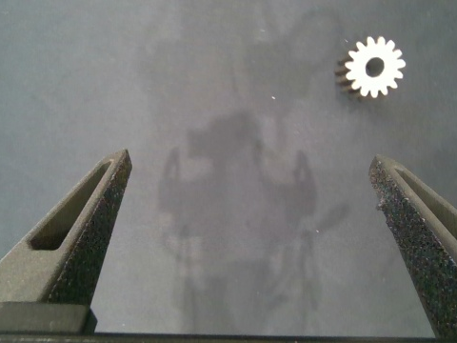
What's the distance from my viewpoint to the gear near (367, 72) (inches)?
9
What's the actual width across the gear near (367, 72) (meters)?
0.04
